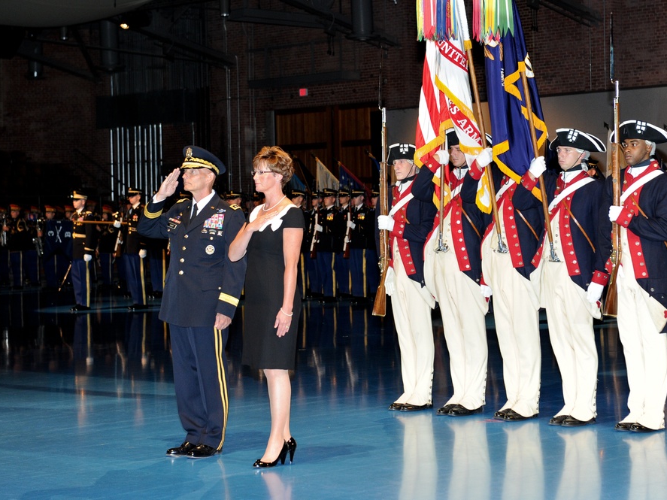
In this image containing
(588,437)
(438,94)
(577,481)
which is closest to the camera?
(577,481)

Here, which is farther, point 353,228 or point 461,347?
point 353,228

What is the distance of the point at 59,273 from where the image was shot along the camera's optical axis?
2044cm

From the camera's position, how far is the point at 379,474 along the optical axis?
5.31m

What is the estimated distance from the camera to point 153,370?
30.0 ft

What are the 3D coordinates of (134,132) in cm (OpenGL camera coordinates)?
(-519, 307, -2780)

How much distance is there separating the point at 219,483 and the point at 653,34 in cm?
1710

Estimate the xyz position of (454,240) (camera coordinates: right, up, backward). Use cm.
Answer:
(79, 6, -693)

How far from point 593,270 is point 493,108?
1.27 meters

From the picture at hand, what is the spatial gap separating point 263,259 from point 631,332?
229 centimetres

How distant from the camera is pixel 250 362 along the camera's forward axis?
5.49 meters

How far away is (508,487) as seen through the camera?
16.4 ft

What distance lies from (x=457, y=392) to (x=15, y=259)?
50.7 feet

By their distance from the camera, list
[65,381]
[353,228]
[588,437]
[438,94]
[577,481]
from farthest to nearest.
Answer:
[353,228] → [65,381] → [438,94] → [588,437] → [577,481]

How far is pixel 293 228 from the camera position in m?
5.40

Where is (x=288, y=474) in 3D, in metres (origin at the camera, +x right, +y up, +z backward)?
(-0.23, -1.13, -5.36)

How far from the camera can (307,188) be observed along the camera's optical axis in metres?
19.7

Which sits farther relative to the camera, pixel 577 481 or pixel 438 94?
pixel 438 94

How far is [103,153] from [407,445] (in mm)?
23807

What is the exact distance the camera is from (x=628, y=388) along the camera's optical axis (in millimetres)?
7781

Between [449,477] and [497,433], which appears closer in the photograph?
[449,477]

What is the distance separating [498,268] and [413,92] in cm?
1654

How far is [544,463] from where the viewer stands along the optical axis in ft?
18.0
